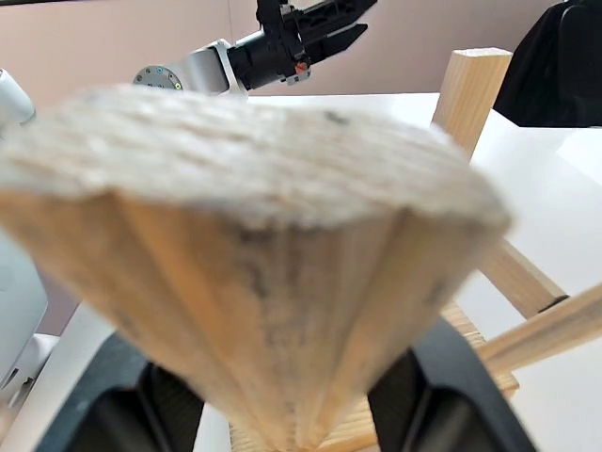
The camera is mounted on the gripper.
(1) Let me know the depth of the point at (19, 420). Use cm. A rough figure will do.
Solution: 24 cm
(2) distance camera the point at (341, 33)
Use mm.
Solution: 285 mm
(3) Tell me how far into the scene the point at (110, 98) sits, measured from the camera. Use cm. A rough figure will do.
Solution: 5 cm
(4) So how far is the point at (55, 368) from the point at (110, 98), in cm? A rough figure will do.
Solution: 33 cm
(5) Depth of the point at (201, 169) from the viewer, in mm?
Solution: 42 mm
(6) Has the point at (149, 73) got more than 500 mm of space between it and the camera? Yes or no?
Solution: no
